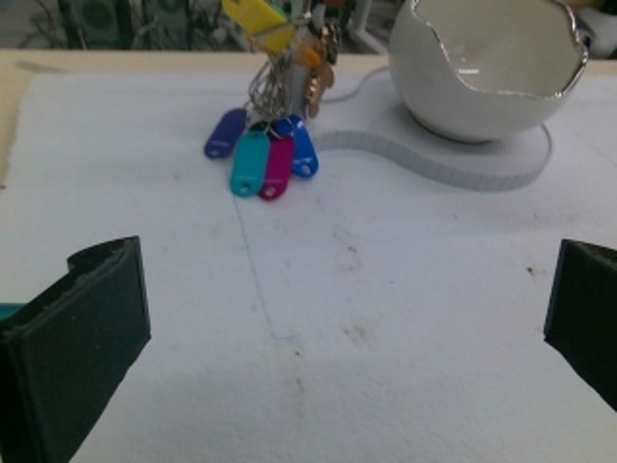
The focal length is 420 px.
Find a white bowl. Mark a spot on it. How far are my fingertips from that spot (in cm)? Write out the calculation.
Where the fingertips would meet: at (340, 259), depth: about 11.4 cm
White bowl: at (490, 54), depth: about 34.8 cm
Forward = object depth - fingertip depth = 34.8 - 11.4 = 23.4 cm
Right of the fingertips: about 14.6 cm
Down from the fingertips: about -15.5 cm
Straight-line distance = sqrt(forward^2 + right^2 + down^2) = sqrt(23.4^2 + 14.6^2 + (-15.5)^2) = 31.6 cm
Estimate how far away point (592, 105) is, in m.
0.442
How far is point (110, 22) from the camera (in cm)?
127.0
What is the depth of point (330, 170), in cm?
30.0
